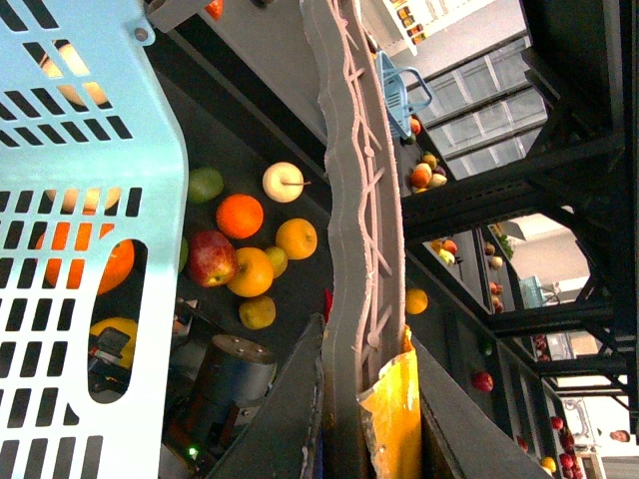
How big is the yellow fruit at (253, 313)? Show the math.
Actual span ≈ 6.1 cm
Edge pixels: (241, 318), (275, 307)
Span in the image = √((275 − 241)² + (318 − 307)²) = 36 px
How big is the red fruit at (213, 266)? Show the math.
Actual span ≈ 8.6 cm
Edge pixels: (213, 231), (213, 286)
Span in the image = 286 − 231 = 55 px
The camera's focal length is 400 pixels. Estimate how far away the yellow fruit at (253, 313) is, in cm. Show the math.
Depth = focal length × actual span ÷ span in the image = 400 × 6.1 ÷ 36 = 67.8 cm
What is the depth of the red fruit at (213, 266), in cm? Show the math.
Depth = focal length × actual span ÷ span in the image = 400 × 8.6 ÷ 55 = 62.5 cm
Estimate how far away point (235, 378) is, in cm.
30.5
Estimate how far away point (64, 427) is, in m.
0.234
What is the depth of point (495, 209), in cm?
104.3
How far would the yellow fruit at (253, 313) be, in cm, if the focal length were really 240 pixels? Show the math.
Depth = focal length × actual span ÷ span in the image = 240 × 6.1 ÷ 36 = 40.7 cm
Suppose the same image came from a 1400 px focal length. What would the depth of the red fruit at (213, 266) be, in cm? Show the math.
Depth = focal length × actual span ÷ span in the image = 1400 × 8.6 ÷ 55 = 218.9 cm
